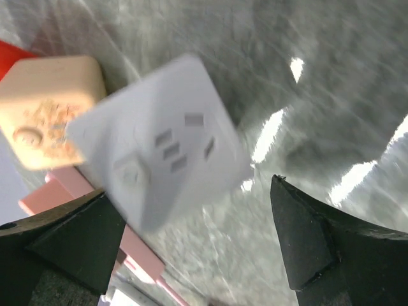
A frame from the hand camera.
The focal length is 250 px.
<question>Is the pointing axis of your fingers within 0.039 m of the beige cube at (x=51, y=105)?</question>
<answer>nope</answer>
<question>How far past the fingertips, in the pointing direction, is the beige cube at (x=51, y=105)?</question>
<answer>0.030 m</answer>
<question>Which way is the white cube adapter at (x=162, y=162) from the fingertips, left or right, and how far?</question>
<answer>left 0.013 m</answer>
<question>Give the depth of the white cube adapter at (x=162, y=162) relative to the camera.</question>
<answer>0.103 m</answer>
